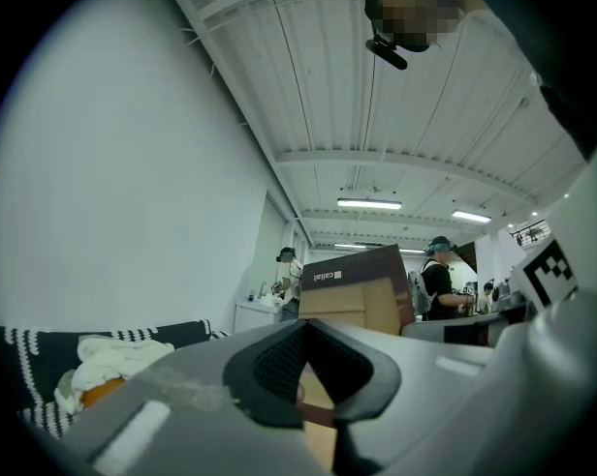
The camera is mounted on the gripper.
Query: From this vantage point, how far off is the book at (x=360, y=289)?
(A) 0.32 m
(B) 0.55 m
(C) 0.19 m
Result: C
Query: Which is the more distant of pixel (x=348, y=225) and pixel (x=249, y=131)?
(A) pixel (x=249, y=131)
(B) pixel (x=348, y=225)
Result: B
Query: Of pixel (x=415, y=361) and pixel (x=235, y=276), which is a longer way from the camera?
(A) pixel (x=415, y=361)
(B) pixel (x=235, y=276)
Result: B
Query: Does the gap between the lens and pixel (x=397, y=309) exceed 0.4 m?
(A) Yes
(B) No
Result: B
Query: Where along the depth axis is pixel (x=250, y=175), counting from the camera?
(A) 1.76 m
(B) 1.09 m
(C) 0.68 m
Result: A
Query: What is the distance between pixel (x=195, y=177) and the book at (x=360, y=289), measured point to point?
(A) 0.48 m
(B) 0.80 m
(C) 1.32 m
Result: C
